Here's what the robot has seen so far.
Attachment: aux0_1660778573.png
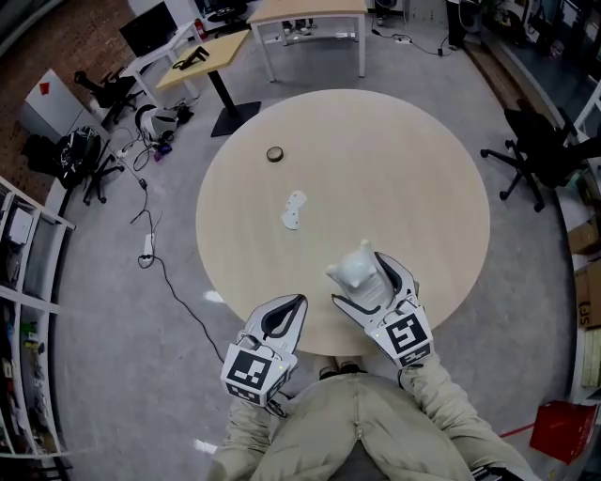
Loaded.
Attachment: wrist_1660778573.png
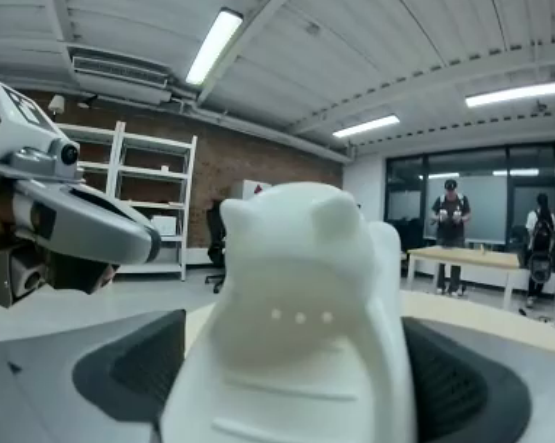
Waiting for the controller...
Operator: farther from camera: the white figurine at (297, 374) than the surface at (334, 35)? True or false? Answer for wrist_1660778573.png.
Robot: False
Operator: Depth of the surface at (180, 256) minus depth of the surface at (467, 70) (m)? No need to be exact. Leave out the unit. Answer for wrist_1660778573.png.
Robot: 1.5
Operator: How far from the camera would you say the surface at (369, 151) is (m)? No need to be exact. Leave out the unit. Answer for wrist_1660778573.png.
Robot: 4.9
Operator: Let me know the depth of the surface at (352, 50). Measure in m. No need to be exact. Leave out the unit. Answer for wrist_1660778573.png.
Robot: 2.0
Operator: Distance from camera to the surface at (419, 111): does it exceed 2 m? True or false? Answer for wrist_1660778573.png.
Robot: True
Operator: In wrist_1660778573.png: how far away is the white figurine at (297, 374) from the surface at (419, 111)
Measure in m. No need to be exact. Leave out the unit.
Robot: 4.4
